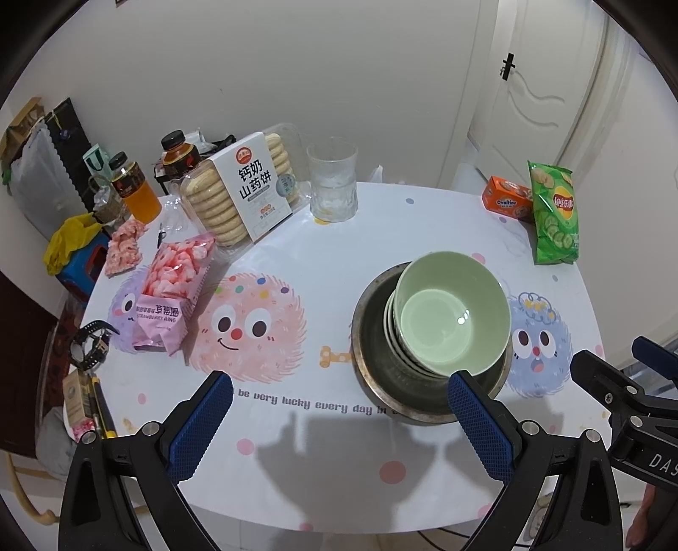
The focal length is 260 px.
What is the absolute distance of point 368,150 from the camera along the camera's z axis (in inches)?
37.33

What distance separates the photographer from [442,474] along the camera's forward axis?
235 millimetres

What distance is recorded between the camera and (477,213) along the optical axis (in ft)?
1.406

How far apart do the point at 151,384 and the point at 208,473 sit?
0.147m

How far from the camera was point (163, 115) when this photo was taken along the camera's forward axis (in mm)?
709

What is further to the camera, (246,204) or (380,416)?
(246,204)

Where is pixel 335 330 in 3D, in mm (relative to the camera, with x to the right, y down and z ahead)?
(-6, 40, 323)

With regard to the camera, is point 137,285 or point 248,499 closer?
point 248,499

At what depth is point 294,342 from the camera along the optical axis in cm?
31.5

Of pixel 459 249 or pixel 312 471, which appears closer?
pixel 312 471

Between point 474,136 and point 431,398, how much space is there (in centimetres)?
244.6

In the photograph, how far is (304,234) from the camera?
0.399 m

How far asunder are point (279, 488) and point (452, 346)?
0.247 m

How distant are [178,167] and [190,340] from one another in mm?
275

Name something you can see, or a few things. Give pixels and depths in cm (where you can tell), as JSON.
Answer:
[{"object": "door", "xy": [547, 85]}, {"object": "pink snack bag", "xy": [169, 292], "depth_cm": 27.0}, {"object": "white cartoon-print table", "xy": [322, 237], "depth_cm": 39.5}, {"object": "biscuit box", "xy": [250, 190], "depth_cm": 33.6}, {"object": "glass tumbler", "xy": [333, 182]}, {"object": "wide metal basin", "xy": [373, 381], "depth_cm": 24.0}]

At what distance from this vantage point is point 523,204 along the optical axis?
39.0cm

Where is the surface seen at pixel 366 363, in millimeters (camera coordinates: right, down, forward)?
(26, 64, 250)

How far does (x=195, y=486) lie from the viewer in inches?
8.72
